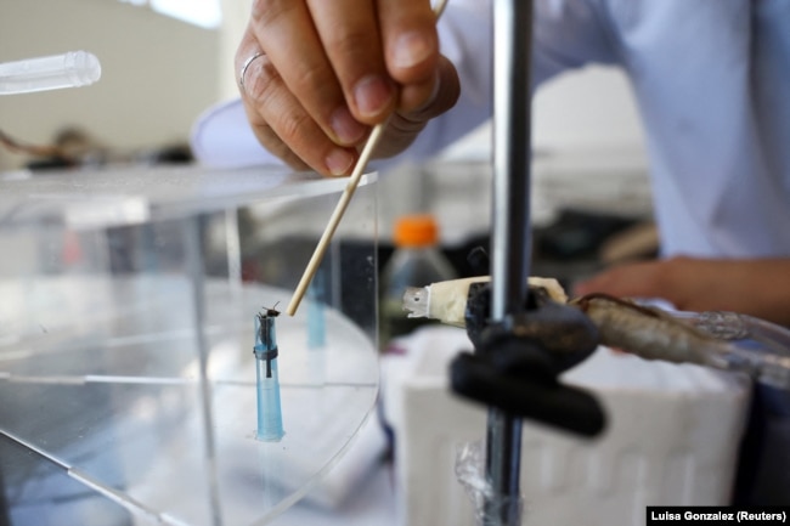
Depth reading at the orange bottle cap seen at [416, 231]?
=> It's about 56.4 centimetres away.
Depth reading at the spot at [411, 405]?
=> I'd say 35.8 centimetres.
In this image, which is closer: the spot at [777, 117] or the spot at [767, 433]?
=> Pretty sure it's the spot at [767, 433].
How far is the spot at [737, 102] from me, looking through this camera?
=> Around 37.7 centimetres.
